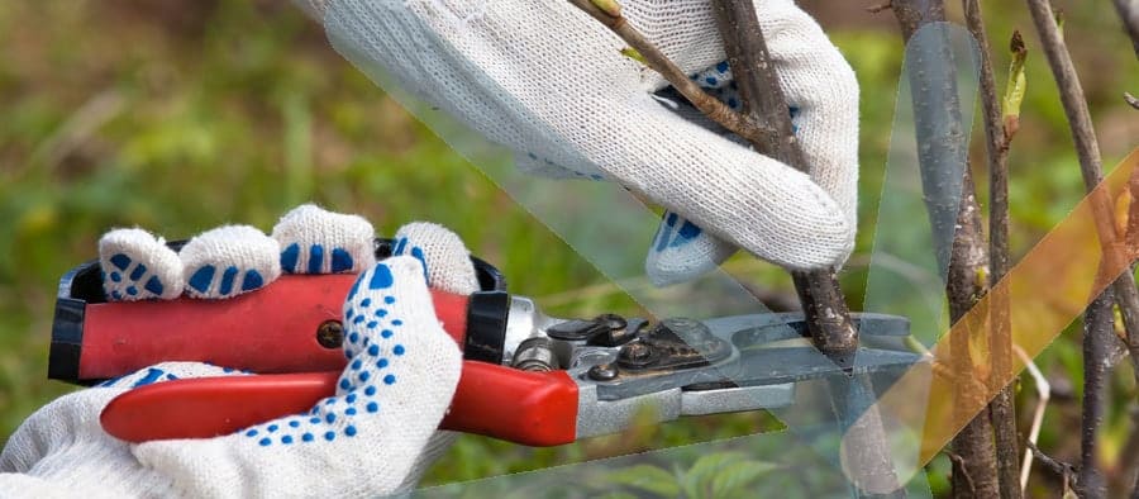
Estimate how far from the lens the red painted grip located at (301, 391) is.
Depth: 49.1 cm.

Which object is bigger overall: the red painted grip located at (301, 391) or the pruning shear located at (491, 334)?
Going with the pruning shear.

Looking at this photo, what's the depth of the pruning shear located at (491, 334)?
It's roughly 52.1 cm from the lens.

